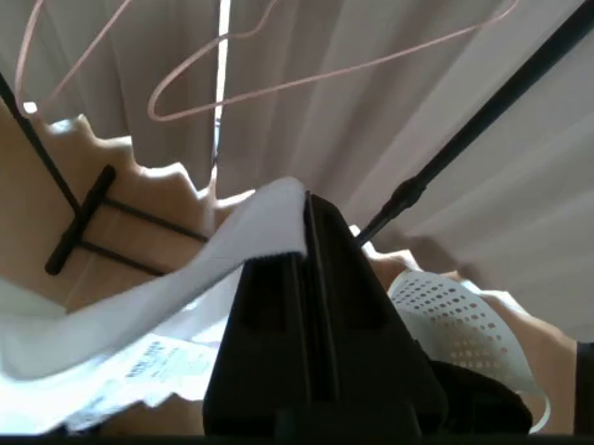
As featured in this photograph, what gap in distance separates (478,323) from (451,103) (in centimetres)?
71.1

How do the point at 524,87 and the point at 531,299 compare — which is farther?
the point at 531,299

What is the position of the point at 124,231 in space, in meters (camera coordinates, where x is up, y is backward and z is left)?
(-0.031, -1.305, 0.569)

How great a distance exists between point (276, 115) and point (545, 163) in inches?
22.98

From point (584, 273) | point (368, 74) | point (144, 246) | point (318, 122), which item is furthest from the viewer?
point (144, 246)

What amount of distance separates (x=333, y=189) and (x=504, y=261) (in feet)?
1.798

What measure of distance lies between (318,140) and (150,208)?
67.2 cm

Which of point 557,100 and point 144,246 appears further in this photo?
point 144,246

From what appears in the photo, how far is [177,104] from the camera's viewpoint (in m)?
1.043

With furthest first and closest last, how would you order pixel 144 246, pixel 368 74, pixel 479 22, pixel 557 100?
pixel 144 246 > pixel 368 74 > pixel 557 100 > pixel 479 22

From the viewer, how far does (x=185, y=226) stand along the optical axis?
1.355 meters

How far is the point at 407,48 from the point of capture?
0.718m

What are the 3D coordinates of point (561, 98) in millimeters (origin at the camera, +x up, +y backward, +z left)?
(205, -692, -434)

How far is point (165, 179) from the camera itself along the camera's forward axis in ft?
4.617

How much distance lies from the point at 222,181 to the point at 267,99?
406 mm

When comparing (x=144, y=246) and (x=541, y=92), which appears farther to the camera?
(x=144, y=246)

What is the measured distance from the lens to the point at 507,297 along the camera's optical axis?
1.485 metres

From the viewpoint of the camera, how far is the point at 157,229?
1.334 meters

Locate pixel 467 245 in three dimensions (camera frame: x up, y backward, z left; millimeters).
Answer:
(-68, -1229, -502)

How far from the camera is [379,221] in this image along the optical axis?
0.672 m

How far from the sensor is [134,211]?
132.4cm

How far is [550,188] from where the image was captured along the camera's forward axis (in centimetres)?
89.0

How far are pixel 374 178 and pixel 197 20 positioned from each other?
1.772 feet
